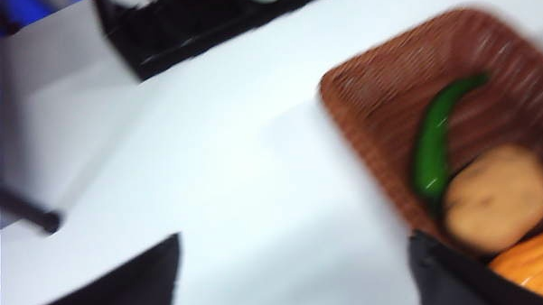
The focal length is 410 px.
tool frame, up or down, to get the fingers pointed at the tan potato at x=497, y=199 For pointing at the tan potato at x=497, y=199, the required vertical shift in the end effector's frame is down.
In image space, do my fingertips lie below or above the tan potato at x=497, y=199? The fingertips appear below the tan potato at x=497, y=199 in the 2D image.
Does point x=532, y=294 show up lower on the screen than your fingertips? Yes.
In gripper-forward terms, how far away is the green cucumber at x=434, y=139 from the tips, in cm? The forward distance from the fingertips along the gripper's pointing direction to the green cucumber at x=434, y=139 is 24.0cm.
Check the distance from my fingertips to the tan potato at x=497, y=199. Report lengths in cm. Right now, the tan potato at x=497, y=199 is 21.9cm from the gripper tips.
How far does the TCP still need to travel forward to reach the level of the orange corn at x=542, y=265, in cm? Ignoring sideways offset, the orange corn at x=542, y=265 is ahead of the fingertips along the gripper's axis by 12.2cm.
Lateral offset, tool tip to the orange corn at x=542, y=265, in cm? Centering the tool tip on the orange corn at x=542, y=265 calls for a sideways translation of 16.7cm right.
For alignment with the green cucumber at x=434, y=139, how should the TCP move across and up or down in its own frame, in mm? The sideways and vertical offset from the gripper's axis to the green cucumber at x=434, y=139 is 125mm right and 38mm down.
